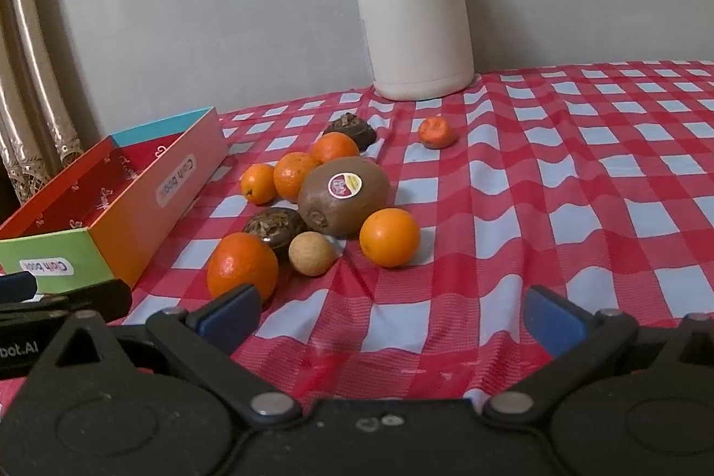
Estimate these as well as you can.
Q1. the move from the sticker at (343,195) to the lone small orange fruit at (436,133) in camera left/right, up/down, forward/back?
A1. 6.3 cm to the right, 5.0 cm up and 10.0 cm forward

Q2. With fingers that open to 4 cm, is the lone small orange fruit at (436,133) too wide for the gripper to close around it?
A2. no

